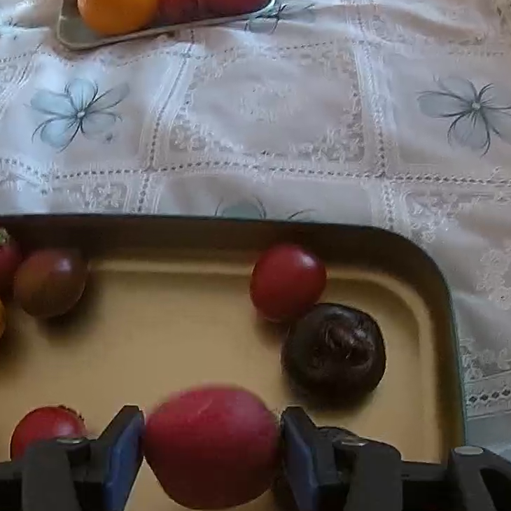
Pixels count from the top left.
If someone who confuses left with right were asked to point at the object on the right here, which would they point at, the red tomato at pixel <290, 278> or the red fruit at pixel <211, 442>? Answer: the red fruit
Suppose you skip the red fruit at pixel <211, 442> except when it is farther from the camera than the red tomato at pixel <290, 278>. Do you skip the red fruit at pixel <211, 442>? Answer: yes
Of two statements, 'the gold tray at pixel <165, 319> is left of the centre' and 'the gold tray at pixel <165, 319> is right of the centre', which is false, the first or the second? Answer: the second
